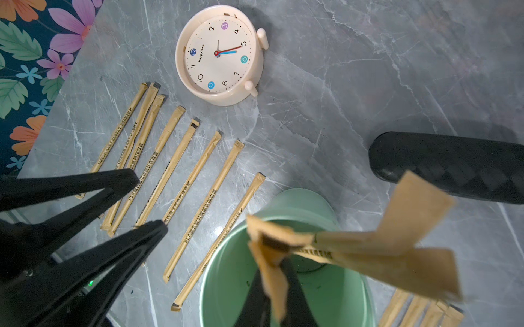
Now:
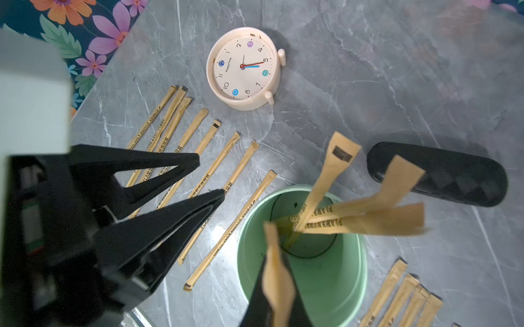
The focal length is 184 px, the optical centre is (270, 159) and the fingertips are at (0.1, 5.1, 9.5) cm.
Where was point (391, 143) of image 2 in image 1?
[398, 133]
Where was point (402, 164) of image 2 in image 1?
[418, 186]
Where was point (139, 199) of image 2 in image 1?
[51, 240]
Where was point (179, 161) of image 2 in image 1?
[104, 182]
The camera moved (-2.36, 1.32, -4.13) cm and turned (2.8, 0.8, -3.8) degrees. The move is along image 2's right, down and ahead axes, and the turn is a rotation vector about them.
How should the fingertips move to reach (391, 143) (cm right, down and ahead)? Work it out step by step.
Match in image 1: (398, 133)
Lens distortion: small
With the camera's turn undone = (398, 133) rotated by (-2.8, -0.8, 3.8) degrees = (395, 151)
Disparity in y = 151 - 143 = 8 px, too small to triangulate
Depth by eye ≈ 26.1 cm
Right of the camera ≈ 17.2 cm
Down from the camera ≈ -2.1 cm
Offset = (right, down, depth) - fingertips = (17.2, -2.1, 26.1) - (0.1, 5.1, 9.5) = (17.1, -7.2, 16.6) cm
Between the fingers? no
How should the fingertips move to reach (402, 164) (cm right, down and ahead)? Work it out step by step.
Match in image 1: (418, 186)
Lens distortion: small
With the camera's turn undone = (418, 186) rotated by (-2.8, -0.8, 3.8) degrees = (413, 205)
Disparity in y = 205 - 164 = 41 px
Pixels from centre = 205 - 159 = 46 px
Depth = (focal length × move down - pixels from centre × move ahead) / disparity = (184 × 1.32 - 46 × (-4.13)) / 41 = (242.88 - (-189.98)) / 41 = 432.86 / 41 = 10.6 cm
Right of the camera = (x - centre x) × depth / focal length = (402 - 270) × 10.6 / 184 = 7.6 cm
Down from the camera = (y - centre y) × depth / focal length = (164 - 159) × 10.6 / 184 = 0.3 cm
Offset = (right, down, depth) - fingertips = (7.6, 0.3, 10.6) - (0.1, 5.1, 9.5) = (7.5, -4.8, 1.1) cm
Between the fingers? no
